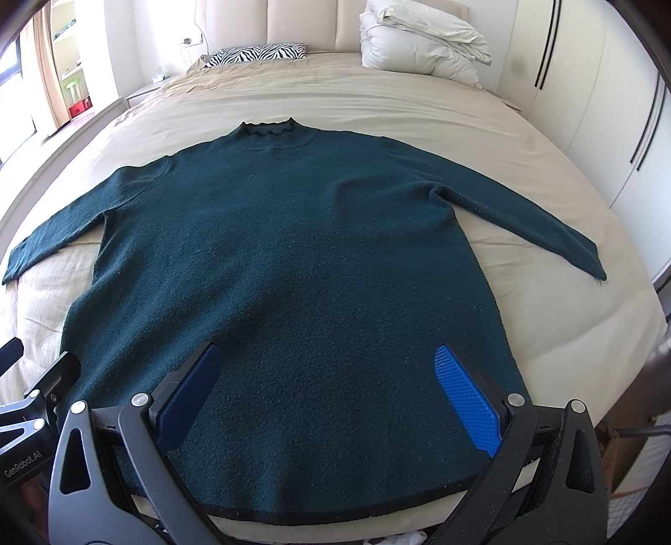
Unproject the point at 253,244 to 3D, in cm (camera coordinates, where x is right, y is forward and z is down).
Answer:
(-8.1, 27.2, -2.8)

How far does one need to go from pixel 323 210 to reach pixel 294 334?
156mm

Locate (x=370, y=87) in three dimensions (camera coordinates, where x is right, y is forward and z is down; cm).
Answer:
(14.2, 70.9, -61.2)

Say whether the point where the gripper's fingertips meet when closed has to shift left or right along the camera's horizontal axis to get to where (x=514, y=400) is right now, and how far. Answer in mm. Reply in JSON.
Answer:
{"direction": "right", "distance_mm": 61}

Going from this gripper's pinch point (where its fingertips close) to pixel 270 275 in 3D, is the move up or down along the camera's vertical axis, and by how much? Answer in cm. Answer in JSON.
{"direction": "up", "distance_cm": 3.1}

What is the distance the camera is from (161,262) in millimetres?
255

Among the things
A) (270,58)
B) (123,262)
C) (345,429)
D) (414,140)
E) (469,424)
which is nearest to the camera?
(469,424)

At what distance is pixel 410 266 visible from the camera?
26.5cm

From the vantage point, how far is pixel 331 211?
30.4cm

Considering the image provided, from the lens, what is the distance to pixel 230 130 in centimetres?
46.1

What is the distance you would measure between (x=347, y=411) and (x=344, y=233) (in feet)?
0.60

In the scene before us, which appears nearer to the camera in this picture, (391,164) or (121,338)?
(121,338)

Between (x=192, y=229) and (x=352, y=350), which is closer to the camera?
(x=352, y=350)

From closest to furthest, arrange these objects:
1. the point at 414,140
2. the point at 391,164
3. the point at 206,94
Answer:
the point at 391,164, the point at 414,140, the point at 206,94

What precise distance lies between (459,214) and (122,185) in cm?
55.4

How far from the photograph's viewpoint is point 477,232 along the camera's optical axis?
1.017 ft

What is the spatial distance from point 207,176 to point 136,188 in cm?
14.1

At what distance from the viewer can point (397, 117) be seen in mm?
528

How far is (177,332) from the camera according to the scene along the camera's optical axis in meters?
0.21

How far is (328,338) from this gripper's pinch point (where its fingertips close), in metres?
0.09

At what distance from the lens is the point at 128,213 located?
0.30 metres

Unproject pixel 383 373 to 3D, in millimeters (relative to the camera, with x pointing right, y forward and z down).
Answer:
(45, 198, 85)

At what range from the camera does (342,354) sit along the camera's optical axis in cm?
20.7

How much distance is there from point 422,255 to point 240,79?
1042 millimetres

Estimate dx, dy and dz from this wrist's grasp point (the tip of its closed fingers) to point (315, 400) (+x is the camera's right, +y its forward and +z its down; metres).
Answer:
(-0.011, 0.055, 0.065)

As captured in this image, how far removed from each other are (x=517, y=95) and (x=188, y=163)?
7.479 feet

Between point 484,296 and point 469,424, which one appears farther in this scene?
point 484,296
